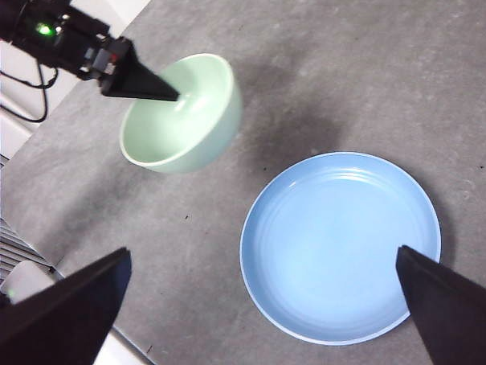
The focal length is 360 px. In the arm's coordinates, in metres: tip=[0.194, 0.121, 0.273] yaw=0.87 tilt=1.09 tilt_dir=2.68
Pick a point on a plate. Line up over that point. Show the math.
Plate: pixel (327, 226)
Spot straight below the gripper: below the image
Offset right in the image ≈ -0.031 m
Offset up in the image ≈ 0.139 m
Image right, in the arm's axes = (cos(yaw), sin(yaw)) = (cos(0.87), sin(0.87)) = (0.645, 0.764)
Image up, in the arm's axes = (-sin(yaw), cos(yaw)) = (-0.764, 0.645)
Move = offset right × image right + offset up × image up = -0.031 × (0.645, 0.764) + 0.139 × (-0.764, 0.645) = (-0.126, 0.066) m
Target = tip + move = (0.194, 0.121) + (-0.126, 0.066) = (0.068, 0.187) m
Length of the move = √((-0.126)² + 0.066²) = 0.142 m
Already lined up (within 0.02 m)? 0.142 ≥ 0.02, so no
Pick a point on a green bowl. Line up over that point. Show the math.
Green bowl: pixel (166, 136)
Spot straight below the gripper: below the image
Offset right in the image ≈ -0.177 m
Offset up in the image ≈ 0.230 m
Image right, in the arm's axes = (cos(yaw), sin(yaw)) = (cos(0.87), sin(0.87)) = (0.645, 0.764)
Image up, in the arm's axes = (-sin(yaw), cos(yaw)) = (-0.764, 0.645)
Move = offset right × image right + offset up × image up = -0.177 × (0.645, 0.764) + 0.230 × (-0.764, 0.645) = (-0.290, 0.013) m
Target = tip + move = (0.194, 0.121) + (-0.290, 0.013) = (-0.096, 0.134) m
Length of the move = √((-0.290)² + 0.013²) = 0.290 m
Already lined up (within 0.02 m)? 0.290 ≥ 0.02, so no
